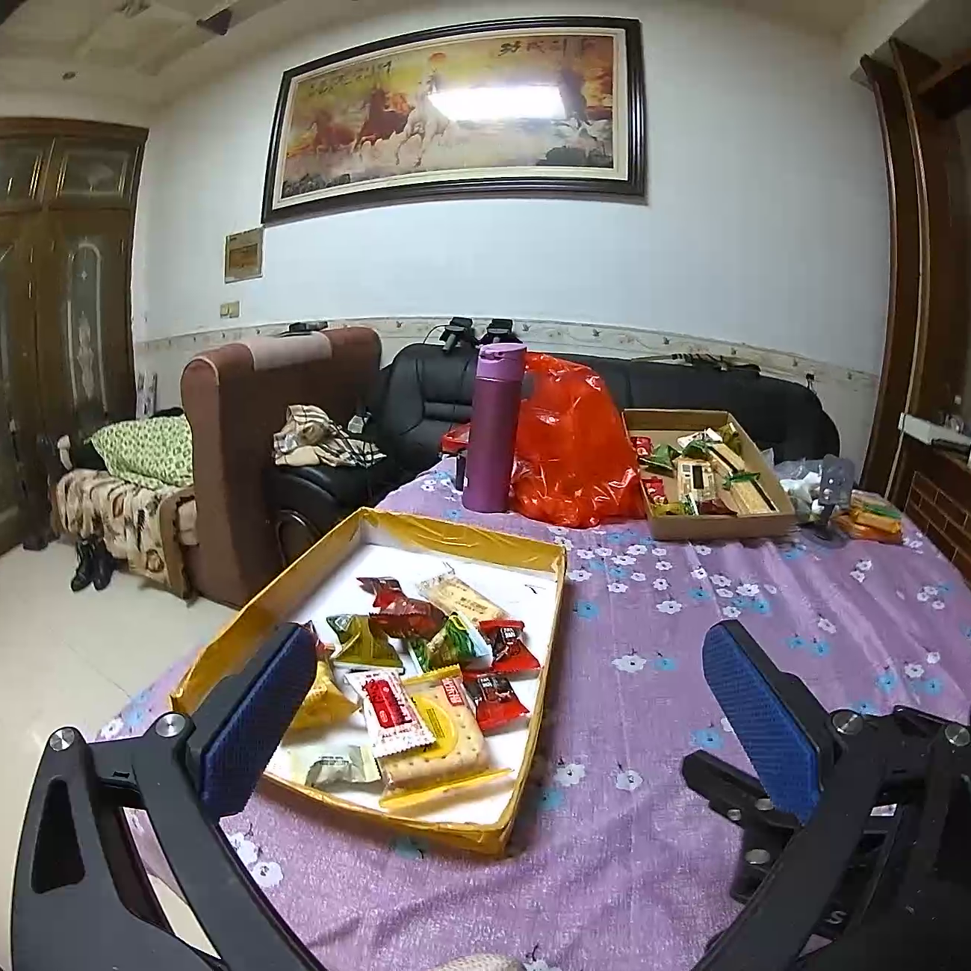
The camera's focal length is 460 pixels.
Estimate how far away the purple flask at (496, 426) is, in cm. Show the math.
Physical size ≈ 6.1 cm
Opposite edges: (470, 424), (516, 429)
Apparent size = √((516 - 470)² + (429 - 424)²) = 46 px
Depth = focal length × physical size / apparent size = 460 × 6.1 / 46 = 61.0 cm
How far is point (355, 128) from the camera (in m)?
1.677
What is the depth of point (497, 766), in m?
0.256
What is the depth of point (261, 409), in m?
1.337
